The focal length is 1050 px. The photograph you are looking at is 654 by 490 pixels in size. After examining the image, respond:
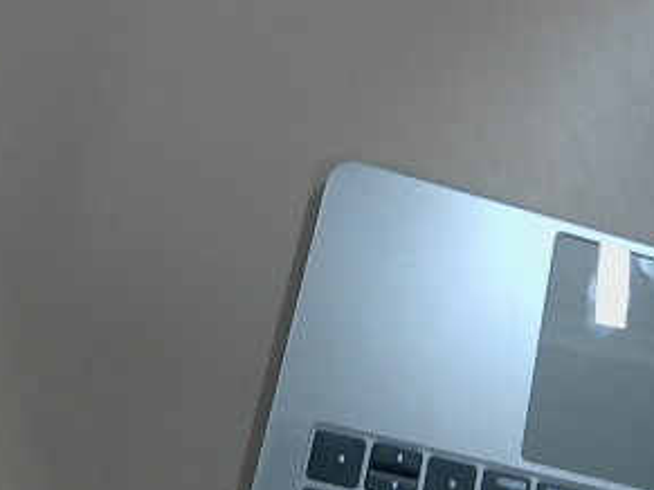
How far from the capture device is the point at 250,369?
13.58 inches

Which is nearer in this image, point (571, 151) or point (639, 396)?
point (639, 396)

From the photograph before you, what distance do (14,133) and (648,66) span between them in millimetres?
238

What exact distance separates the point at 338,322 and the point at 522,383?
2.62 inches

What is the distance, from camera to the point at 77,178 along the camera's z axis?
0.356 m

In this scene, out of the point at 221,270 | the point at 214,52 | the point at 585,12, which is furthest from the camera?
the point at 585,12

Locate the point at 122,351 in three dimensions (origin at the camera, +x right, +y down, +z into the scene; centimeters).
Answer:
(-6.4, 3.4, 34.0)

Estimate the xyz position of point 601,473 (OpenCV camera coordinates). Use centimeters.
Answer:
(9.3, 7.8, 34.5)

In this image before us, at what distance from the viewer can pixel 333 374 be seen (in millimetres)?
342

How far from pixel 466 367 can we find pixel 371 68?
0.117 metres

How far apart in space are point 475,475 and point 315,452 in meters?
0.053

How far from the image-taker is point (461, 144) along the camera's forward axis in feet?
1.263

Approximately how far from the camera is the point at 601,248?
37.4cm

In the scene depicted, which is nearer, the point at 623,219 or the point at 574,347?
the point at 574,347

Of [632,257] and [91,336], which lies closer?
[91,336]

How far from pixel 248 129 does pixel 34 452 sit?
0.128 metres

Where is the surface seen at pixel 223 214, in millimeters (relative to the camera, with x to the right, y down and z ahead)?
(-34, -10, 361)

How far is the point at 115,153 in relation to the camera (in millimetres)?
362

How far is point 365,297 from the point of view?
0.353m

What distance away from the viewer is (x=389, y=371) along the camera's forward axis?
345mm

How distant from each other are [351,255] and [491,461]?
8.4cm

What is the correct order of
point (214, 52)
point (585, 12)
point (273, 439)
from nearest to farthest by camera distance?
point (273, 439) < point (214, 52) < point (585, 12)

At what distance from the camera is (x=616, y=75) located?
0.407 m
